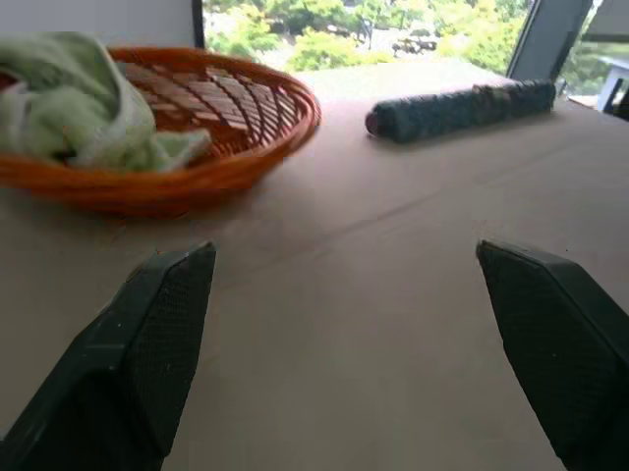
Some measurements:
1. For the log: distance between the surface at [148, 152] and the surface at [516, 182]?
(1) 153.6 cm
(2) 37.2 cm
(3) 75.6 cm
2
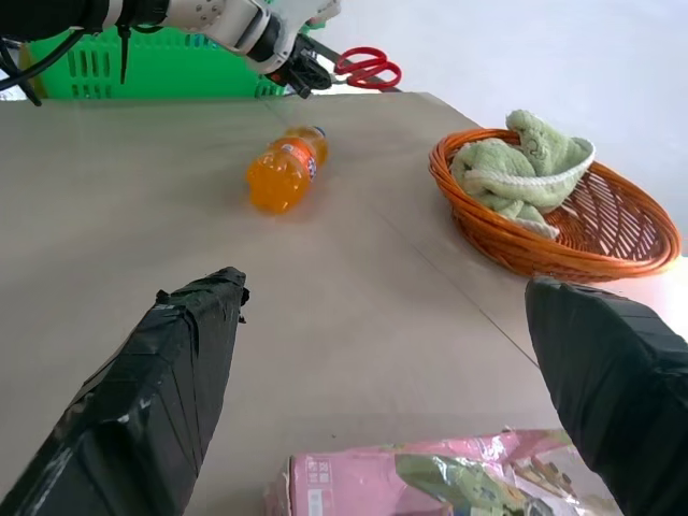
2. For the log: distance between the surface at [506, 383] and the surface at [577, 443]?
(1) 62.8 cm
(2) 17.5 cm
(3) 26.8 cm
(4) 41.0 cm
3
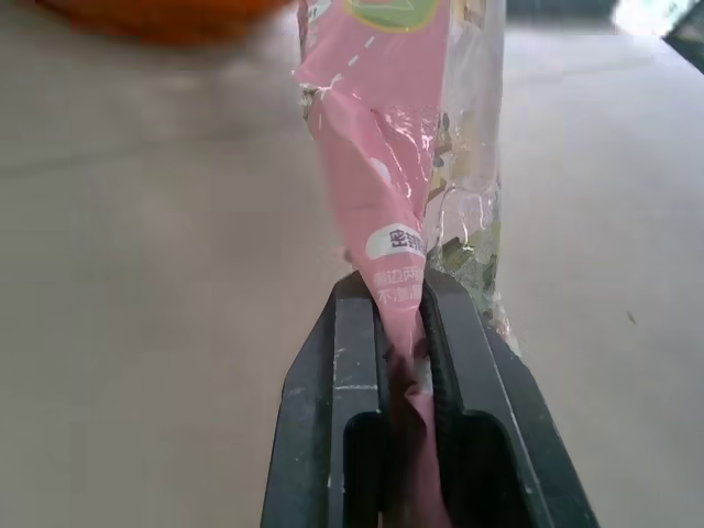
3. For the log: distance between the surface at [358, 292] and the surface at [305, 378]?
2.0 cm
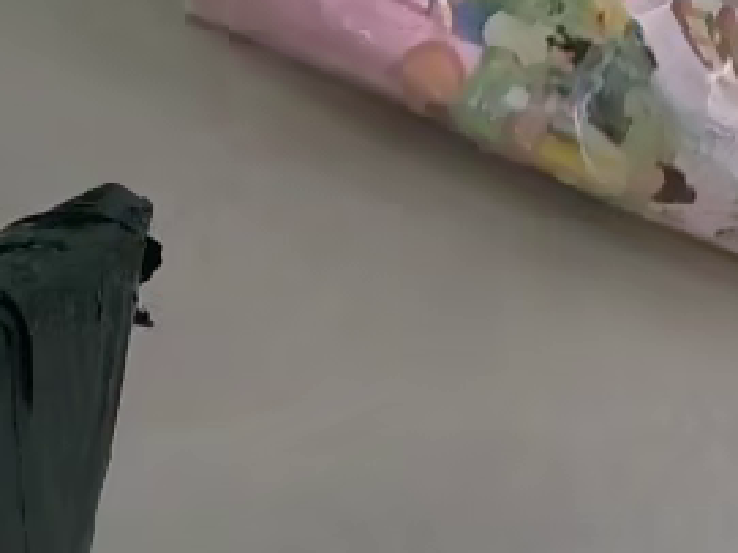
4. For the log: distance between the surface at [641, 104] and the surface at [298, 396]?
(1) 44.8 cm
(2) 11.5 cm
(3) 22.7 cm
2
